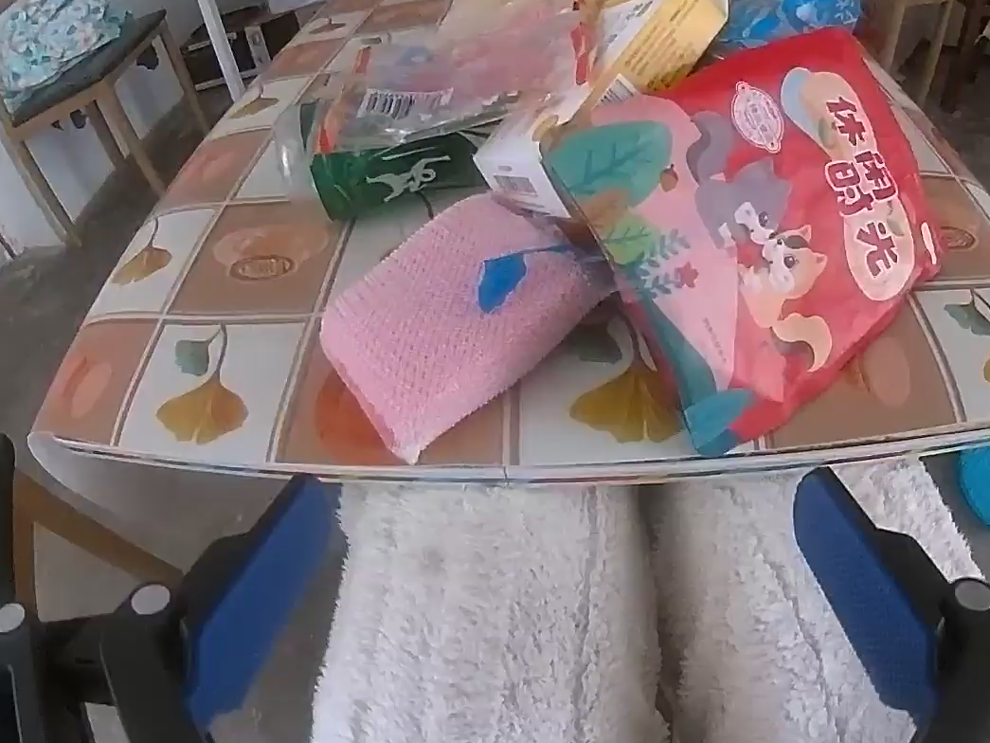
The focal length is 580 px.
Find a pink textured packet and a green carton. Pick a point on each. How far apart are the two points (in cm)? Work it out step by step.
Pink textured packet: pixel (458, 322), depth ≈ 21.9 cm
Green carton: pixel (391, 180), depth ≈ 29.5 cm
Gap in the image plane ≈ 9.1 cm
Depth gap = 29.5 - 21.9 = 7.6 cm
Total distance = √(gap in the image plane² + depth gap²) = √(9.1² + 7.6²) = 11.9 cm
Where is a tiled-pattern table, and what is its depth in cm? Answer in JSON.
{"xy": [249, 265], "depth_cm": 29.7}
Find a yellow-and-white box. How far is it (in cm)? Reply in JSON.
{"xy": [657, 28], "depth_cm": 22.8}
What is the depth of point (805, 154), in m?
0.222
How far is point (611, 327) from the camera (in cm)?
25.6
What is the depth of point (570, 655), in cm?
19.7
